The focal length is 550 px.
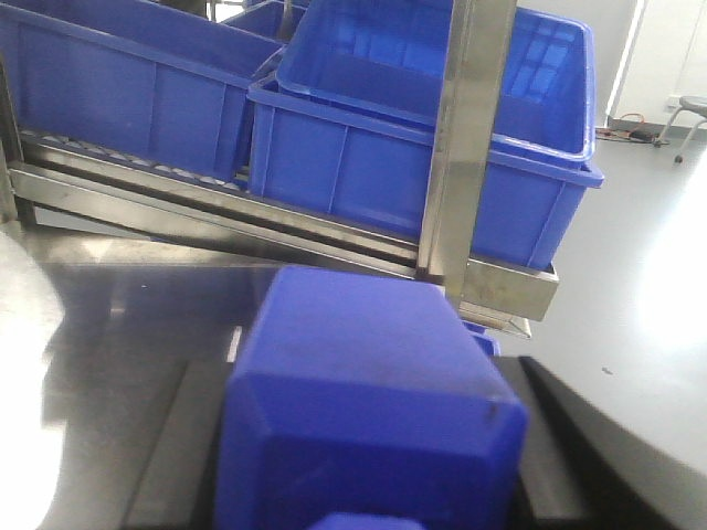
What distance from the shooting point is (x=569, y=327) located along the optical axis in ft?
6.495

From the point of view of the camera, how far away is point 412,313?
0.104 metres

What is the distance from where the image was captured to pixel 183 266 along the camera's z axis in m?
0.667

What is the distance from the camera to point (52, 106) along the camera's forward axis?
2.609 feet

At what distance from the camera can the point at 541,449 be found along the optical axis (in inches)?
3.40

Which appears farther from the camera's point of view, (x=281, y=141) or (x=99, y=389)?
(x=281, y=141)

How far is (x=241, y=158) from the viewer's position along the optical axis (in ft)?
2.735

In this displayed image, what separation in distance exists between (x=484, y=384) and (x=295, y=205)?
2.305ft

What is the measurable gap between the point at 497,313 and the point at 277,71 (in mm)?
447

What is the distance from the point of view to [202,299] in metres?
0.607

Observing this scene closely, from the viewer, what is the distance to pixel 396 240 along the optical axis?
730mm

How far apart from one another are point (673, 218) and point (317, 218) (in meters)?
2.940

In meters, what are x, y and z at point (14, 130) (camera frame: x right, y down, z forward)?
(-0.446, -0.152, 0.724)

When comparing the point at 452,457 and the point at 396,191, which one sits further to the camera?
the point at 396,191

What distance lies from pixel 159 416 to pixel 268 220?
67.4 centimetres

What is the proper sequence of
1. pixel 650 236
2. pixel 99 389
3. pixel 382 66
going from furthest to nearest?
pixel 650 236 → pixel 382 66 → pixel 99 389

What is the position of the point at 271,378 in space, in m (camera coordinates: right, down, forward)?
(-0.012, 0.019, 0.077)

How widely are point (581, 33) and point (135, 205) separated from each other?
710mm

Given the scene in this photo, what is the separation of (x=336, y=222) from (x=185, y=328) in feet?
0.864

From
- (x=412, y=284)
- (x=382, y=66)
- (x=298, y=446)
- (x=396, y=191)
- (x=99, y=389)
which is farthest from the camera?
(x=382, y=66)

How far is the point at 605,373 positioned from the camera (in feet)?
5.737

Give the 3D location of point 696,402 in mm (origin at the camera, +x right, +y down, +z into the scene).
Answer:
(1035, 473, 1654)

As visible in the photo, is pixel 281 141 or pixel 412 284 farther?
pixel 281 141
